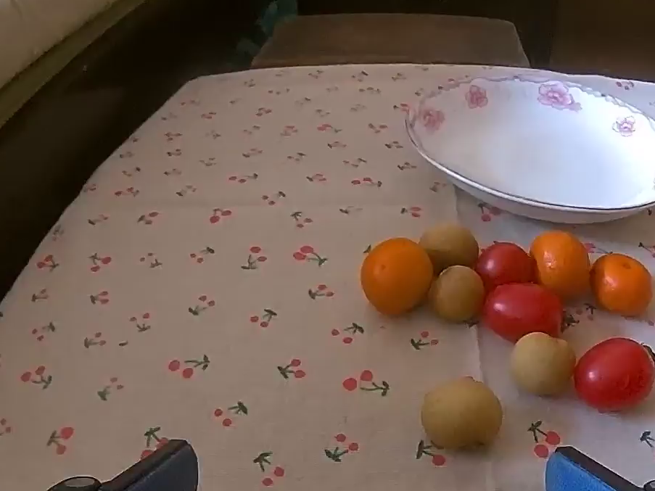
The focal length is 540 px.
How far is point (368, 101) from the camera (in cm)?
42.4
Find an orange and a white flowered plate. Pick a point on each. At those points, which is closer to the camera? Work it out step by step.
Orange: at (399, 269), depth ≈ 24.4 cm
White flowered plate: at (540, 148), depth ≈ 35.8 cm
Depths: 24.4 < 35.8
Closer: orange
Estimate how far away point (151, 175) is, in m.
0.346
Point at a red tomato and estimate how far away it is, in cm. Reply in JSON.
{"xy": [616, 370], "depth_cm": 20.5}
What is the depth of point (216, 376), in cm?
23.4
